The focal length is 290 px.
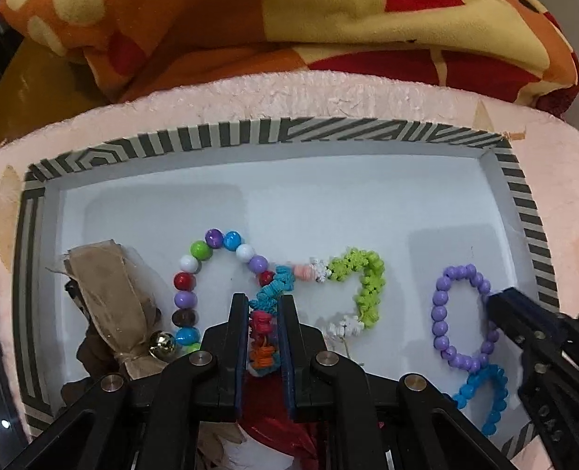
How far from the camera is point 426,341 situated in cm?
14.8

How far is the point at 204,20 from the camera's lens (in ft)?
0.394

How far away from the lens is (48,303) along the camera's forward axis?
11.1 cm

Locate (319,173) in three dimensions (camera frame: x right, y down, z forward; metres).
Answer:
(0.018, -0.036, 0.166)

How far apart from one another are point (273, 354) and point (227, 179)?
9.5 centimetres

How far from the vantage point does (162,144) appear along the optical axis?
0.129 meters

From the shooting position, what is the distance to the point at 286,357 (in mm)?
80

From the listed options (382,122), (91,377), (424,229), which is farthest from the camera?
(424,229)

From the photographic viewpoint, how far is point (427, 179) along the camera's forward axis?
0.180m

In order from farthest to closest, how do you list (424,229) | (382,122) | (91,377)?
(424,229), (382,122), (91,377)

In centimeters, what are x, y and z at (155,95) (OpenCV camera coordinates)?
(-7.7, -8.3, 14.3)

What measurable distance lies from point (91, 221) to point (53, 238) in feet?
0.088

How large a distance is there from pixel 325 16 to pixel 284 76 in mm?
50

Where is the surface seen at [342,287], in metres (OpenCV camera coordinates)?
(0.028, 0.027, 0.149)

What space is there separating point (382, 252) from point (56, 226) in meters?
0.191

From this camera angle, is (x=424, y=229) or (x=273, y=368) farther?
(x=424, y=229)

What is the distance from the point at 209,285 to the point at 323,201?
7.7 centimetres

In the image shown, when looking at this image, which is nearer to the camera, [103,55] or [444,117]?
[103,55]

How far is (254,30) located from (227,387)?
0.179m

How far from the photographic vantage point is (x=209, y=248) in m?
0.139

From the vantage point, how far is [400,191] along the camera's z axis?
173mm

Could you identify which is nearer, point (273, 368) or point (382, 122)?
point (273, 368)

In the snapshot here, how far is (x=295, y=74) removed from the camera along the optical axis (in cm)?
15.4
